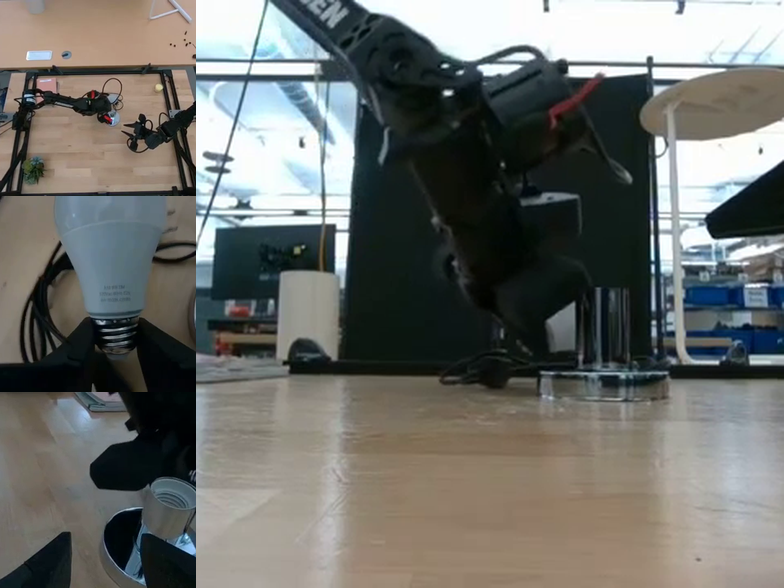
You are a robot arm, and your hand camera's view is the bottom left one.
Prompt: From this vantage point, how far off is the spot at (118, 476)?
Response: About 208 millimeters

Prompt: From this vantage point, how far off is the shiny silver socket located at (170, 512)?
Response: About 184 millimeters

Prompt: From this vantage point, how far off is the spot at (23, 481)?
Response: About 305 millimeters

